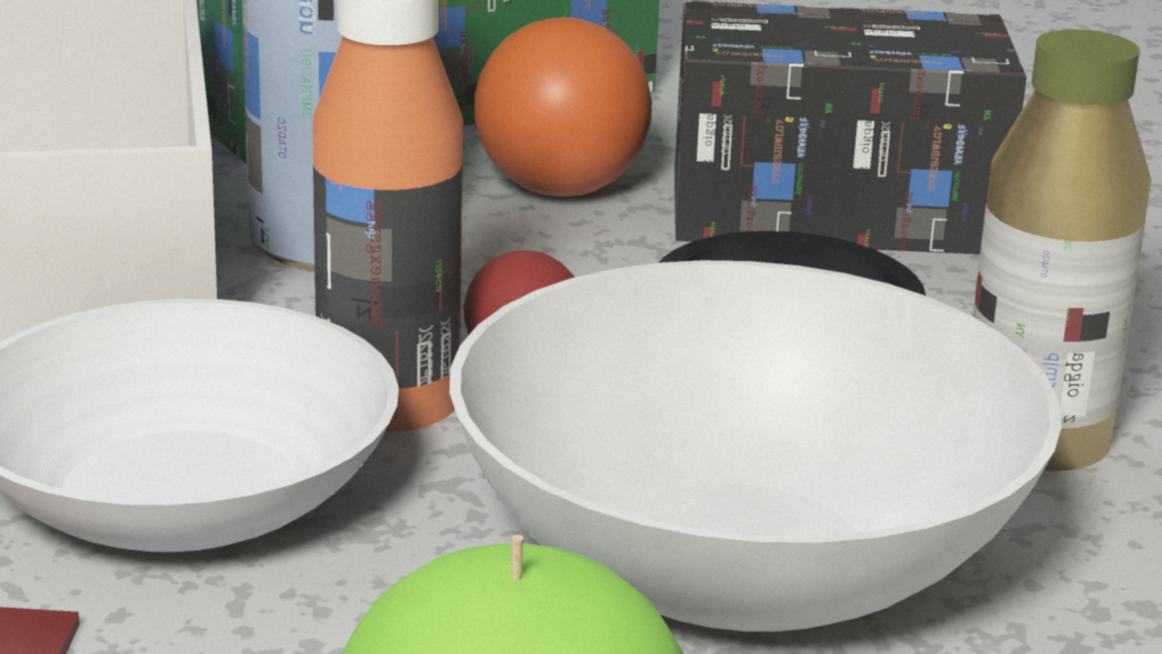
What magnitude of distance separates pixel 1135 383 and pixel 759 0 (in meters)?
0.416

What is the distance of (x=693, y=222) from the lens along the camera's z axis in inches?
34.09

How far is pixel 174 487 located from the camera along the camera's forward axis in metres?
0.684

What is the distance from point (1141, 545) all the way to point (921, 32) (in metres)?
0.264

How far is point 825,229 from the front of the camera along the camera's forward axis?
866 millimetres

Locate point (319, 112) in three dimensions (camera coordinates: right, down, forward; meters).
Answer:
(-0.078, -0.064, 0.698)

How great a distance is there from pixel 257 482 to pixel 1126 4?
0.627m

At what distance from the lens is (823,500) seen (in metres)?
0.690

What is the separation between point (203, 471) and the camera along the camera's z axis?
69.3 centimetres

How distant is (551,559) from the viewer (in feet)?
1.705

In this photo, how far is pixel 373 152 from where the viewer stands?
2.255 ft

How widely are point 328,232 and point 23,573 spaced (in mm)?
138

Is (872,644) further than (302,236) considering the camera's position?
No

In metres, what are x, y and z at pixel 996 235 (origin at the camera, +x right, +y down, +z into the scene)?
(0.125, -0.028, 0.702)

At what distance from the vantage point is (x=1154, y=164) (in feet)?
3.145

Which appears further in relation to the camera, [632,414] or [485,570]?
[632,414]

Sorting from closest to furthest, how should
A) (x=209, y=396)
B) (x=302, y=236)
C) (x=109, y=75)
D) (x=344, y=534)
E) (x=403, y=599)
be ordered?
1. (x=403, y=599)
2. (x=344, y=534)
3. (x=209, y=396)
4. (x=302, y=236)
5. (x=109, y=75)

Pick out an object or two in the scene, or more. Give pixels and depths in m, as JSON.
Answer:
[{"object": "bowl", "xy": [185, 420], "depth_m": 0.718}]
